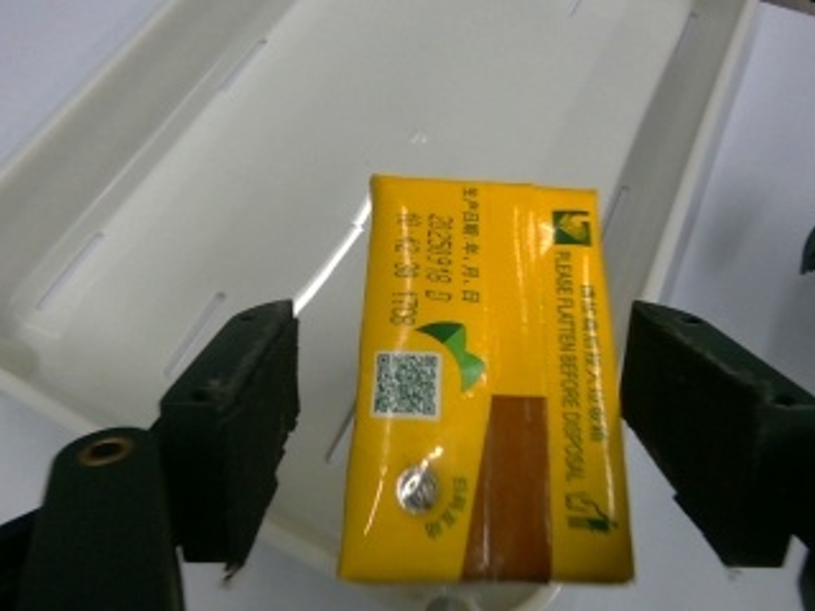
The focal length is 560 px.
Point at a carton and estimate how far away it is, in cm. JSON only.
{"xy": [490, 383], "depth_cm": 8.3}
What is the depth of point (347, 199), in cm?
22.3
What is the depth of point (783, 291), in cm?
21.6
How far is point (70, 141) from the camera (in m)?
0.195
